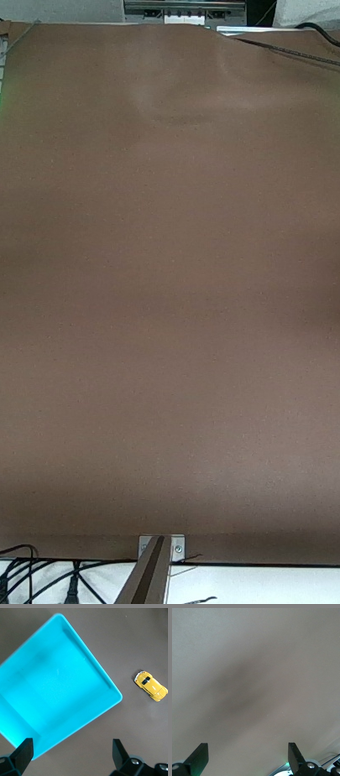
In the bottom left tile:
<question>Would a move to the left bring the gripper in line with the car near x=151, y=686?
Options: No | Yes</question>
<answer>No</answer>
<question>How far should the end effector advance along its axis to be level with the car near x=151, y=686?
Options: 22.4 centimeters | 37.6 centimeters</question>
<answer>22.4 centimeters</answer>
